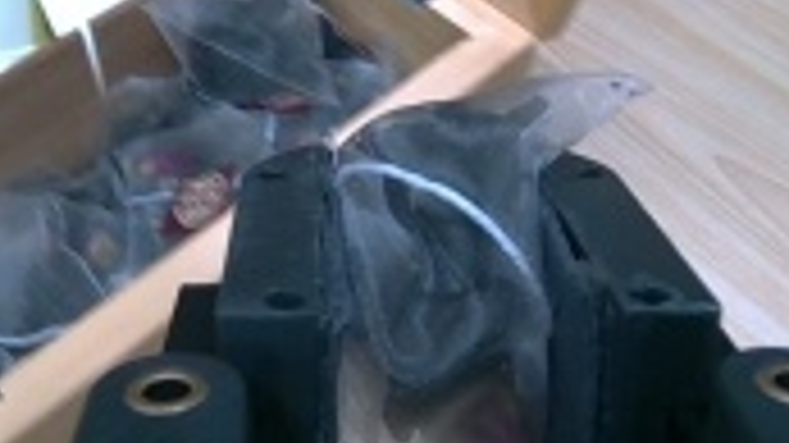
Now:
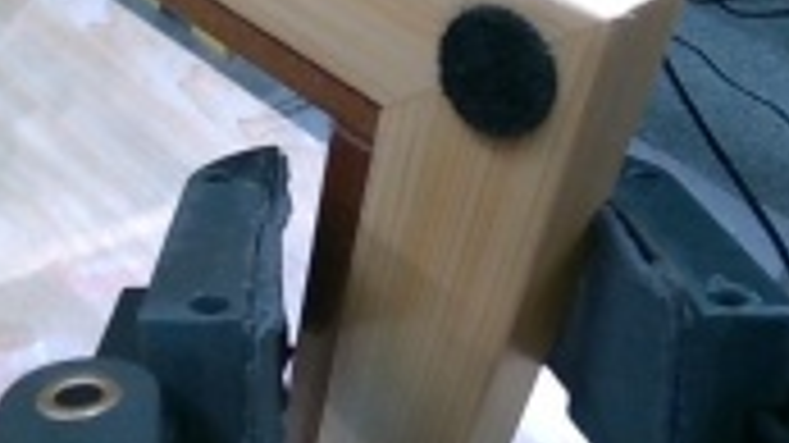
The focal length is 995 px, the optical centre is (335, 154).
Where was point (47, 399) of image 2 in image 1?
on the gripper
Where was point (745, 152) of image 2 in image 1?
out of view
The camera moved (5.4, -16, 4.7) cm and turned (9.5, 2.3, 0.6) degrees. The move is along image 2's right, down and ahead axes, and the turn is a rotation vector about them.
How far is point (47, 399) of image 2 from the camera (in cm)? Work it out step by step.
In image 1: it moves with the camera, so can't triangulate
Depth ≈ 6.7 cm
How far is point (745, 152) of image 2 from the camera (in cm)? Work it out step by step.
In image 1: out of view, so can't triangulate
Depth ≈ 144.7 cm
